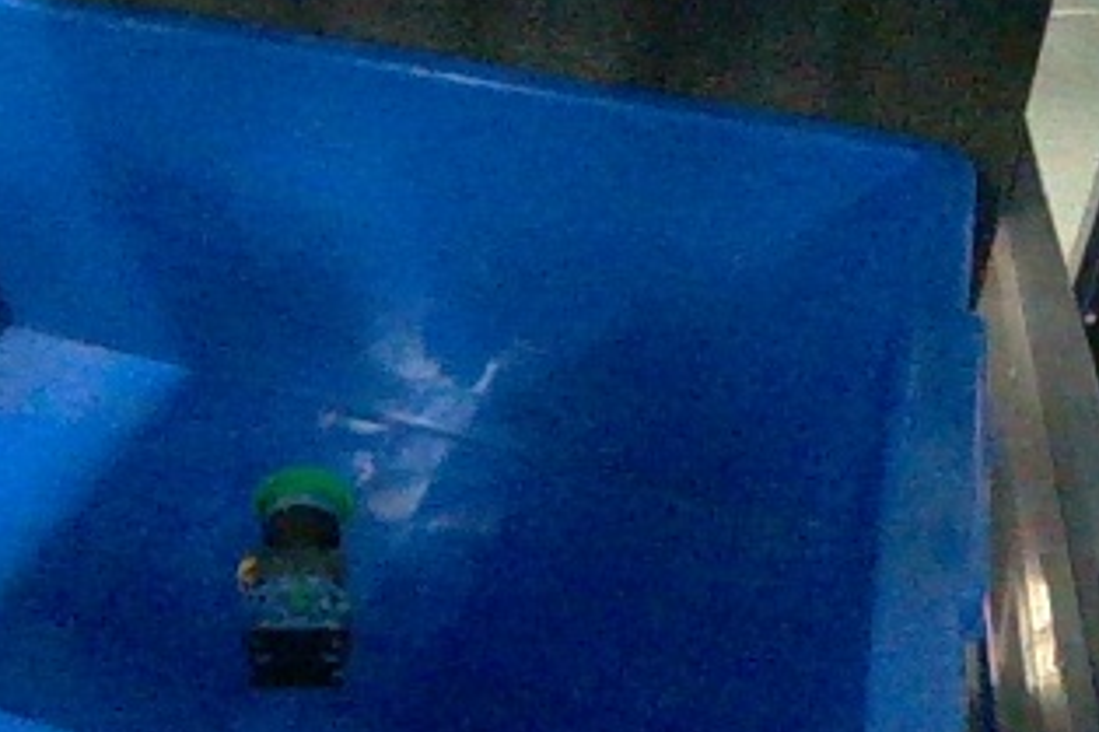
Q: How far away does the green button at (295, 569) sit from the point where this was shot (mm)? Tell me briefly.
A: From the viewpoint of this photo, the green button at (295, 569) is 488 millimetres away.
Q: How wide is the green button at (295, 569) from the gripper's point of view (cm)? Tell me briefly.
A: Width-wise, the green button at (295, 569) comes in at 3.7 centimetres.
